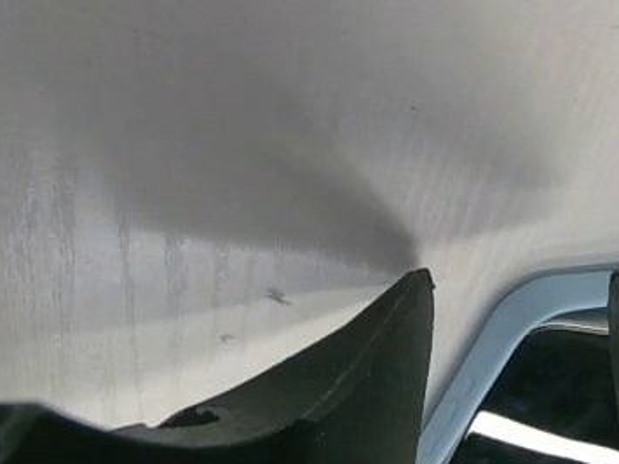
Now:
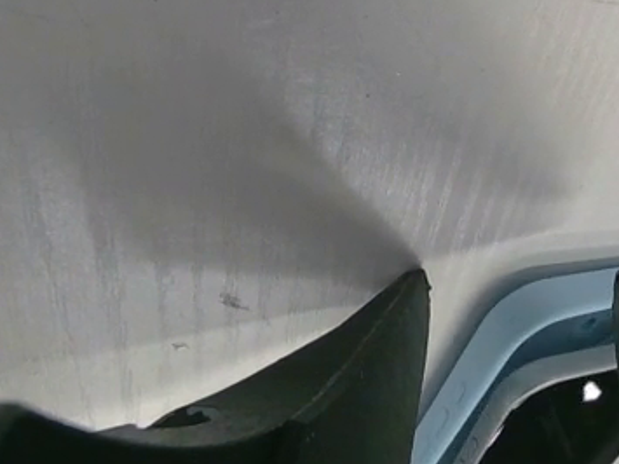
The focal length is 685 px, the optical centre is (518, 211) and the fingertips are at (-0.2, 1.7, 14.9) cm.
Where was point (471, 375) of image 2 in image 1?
[480, 367]
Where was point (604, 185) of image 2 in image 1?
[612, 194]
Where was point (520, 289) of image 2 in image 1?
[524, 286]
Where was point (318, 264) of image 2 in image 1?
[337, 254]
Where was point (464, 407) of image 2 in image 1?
[473, 397]
